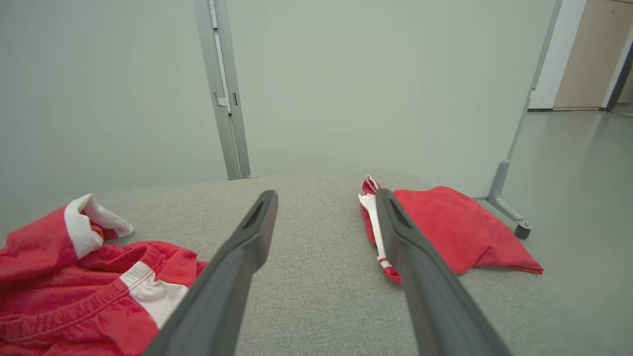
Prompt: Depth check: is the garment near (74, 282) in front of the point at (434, 198) from the camera's point of view? (Y/N)
Response: Y

Prompt: Is the point at (207, 177) farther from the camera than the point at (384, 341)? (Y/N)
Response: Y

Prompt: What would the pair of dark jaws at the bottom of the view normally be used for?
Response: Gripping and picking things up

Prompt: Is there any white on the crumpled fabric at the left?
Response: Yes, there is

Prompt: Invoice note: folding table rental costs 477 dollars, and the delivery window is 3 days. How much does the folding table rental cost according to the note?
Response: The folding table rental costs 477 dollars.

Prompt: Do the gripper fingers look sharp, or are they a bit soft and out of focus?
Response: A bit soft and blurry

Prompt: what depth is the point at (248, 341) at
(in millimeters)
Response: About 207 millimeters.

